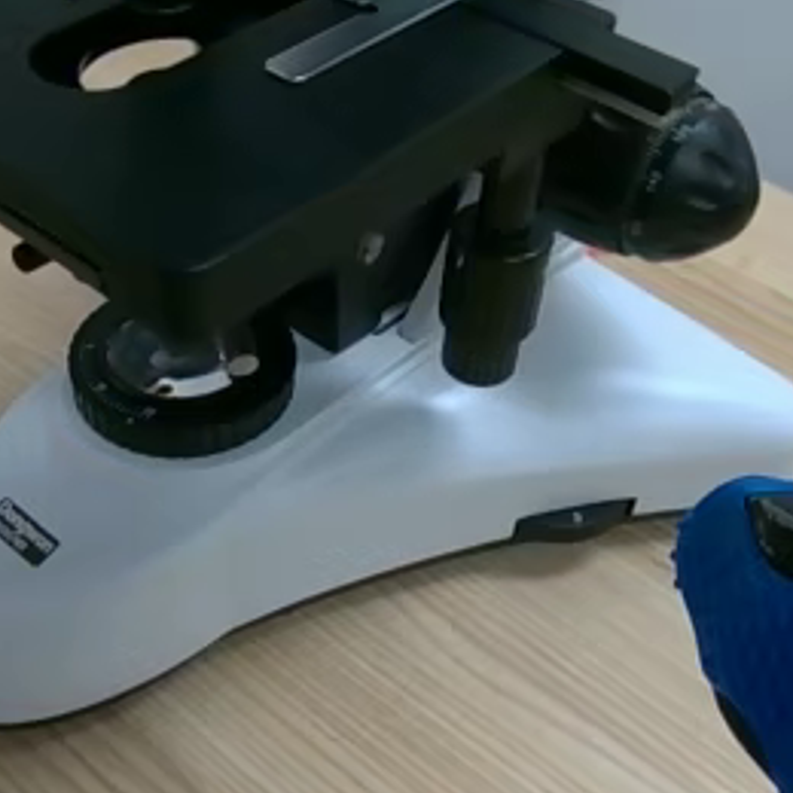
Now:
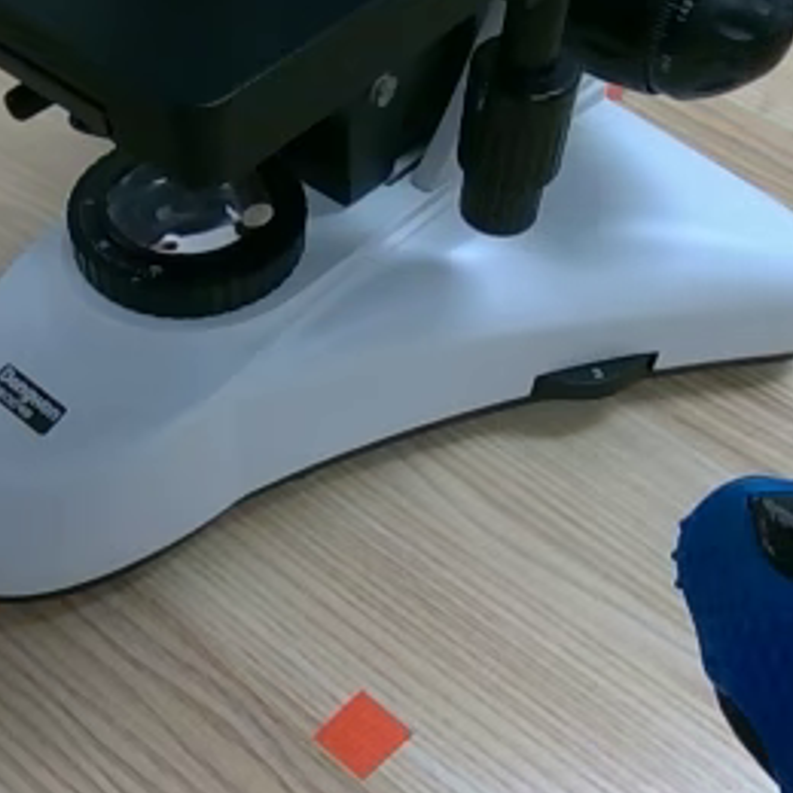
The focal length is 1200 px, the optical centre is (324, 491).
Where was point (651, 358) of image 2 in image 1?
[629, 503]
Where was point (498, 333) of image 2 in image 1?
[479, 478]
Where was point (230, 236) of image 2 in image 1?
[222, 381]
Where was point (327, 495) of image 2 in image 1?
[313, 631]
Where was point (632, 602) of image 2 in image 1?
[613, 744]
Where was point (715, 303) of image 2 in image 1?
[691, 452]
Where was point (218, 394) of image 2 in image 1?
[206, 532]
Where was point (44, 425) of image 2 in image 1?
[37, 557]
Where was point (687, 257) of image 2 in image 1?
[663, 408]
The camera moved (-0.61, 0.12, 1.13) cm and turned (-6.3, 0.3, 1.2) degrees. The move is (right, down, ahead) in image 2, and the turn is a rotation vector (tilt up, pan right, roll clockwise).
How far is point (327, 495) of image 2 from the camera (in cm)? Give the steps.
Match in image 1: (313, 631)
Lens distortion: small
Corrected for the turn = (313, 631) rotated by (6.3, -0.3, -1.2) degrees = (308, 499)
Shift in x = 308 - 327 = -19 px
Pixels from centre = 308 - 324 = -16 px
Depth = (focal length * move right - pixels from centre * move ahead) / shift = (1200 * (-0.61) - (-16) * 1.13) / (-19) = (-732 - (-18.08)) / (-19) = -713.92 / (-19) = 37.6 cm
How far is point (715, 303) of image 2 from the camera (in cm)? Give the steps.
Match in image 1: (691, 452)
Lens distortion: small
Corrected for the turn = (691, 452) rotated by (6.3, -0.3, -1.2) degrees = (685, 311)
Shift in x = 685 - 715 = -30 px
Pixels from centre = 685 - 324 = 361 px
Depth = (focal length * move right - pixels from centre * move ahead) / shift = (1200 * (-0.61) - 361 * 1.13) / (-30) = (-732 - 407.93) / (-30) = -1139.93 / (-30) = 38.0 cm
